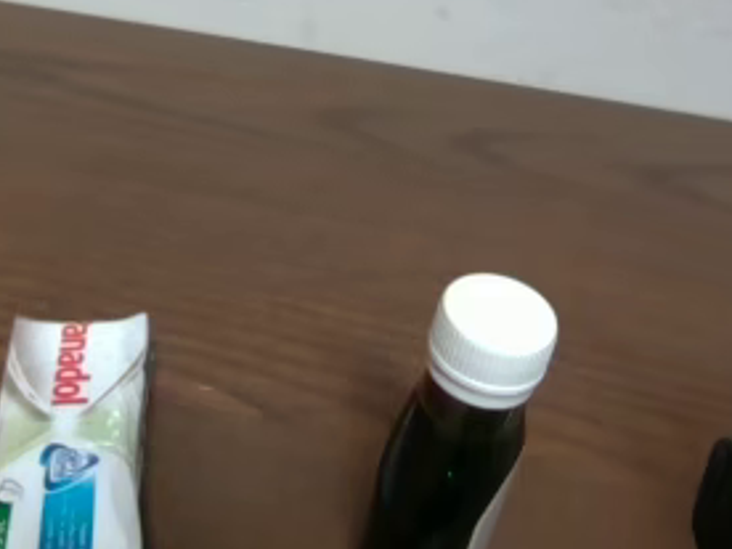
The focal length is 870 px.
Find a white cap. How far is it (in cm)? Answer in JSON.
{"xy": [494, 322], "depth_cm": 21.3}
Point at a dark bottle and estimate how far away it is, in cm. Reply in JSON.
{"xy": [454, 446], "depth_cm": 22.0}
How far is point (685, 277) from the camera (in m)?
0.44
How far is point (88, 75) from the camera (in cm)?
56.7
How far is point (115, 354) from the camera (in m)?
0.30
